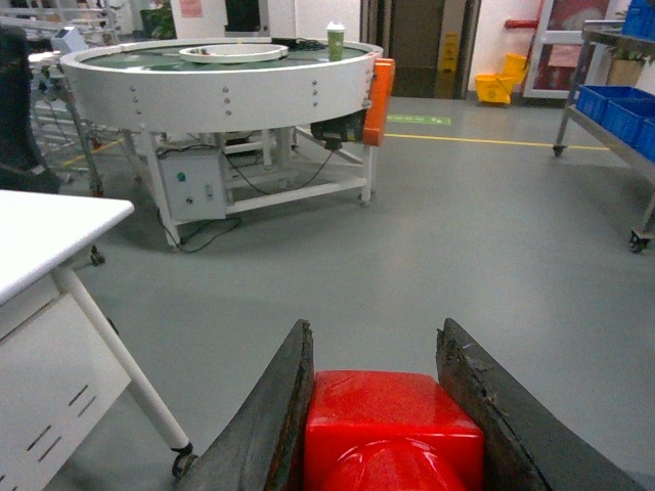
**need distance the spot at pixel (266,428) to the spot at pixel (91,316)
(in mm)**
949 mm

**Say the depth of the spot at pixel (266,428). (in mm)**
65 mm

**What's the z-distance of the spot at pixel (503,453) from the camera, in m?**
0.071 m

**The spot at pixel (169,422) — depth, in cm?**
103.9 cm

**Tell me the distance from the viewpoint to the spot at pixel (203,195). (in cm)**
196.1 cm

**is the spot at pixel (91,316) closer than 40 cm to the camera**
no

